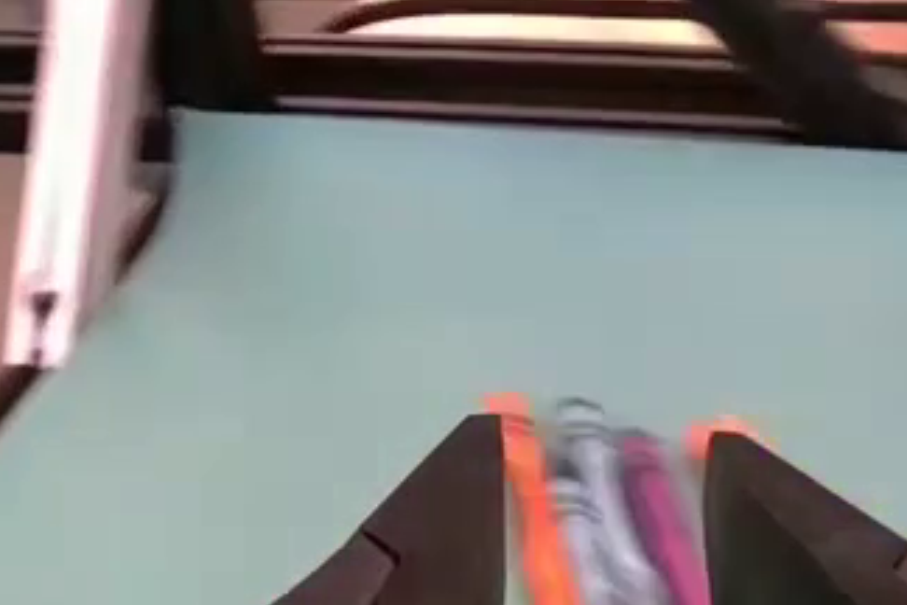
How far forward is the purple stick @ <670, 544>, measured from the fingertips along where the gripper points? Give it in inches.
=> 2.7 inches
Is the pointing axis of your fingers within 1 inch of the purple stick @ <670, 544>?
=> No
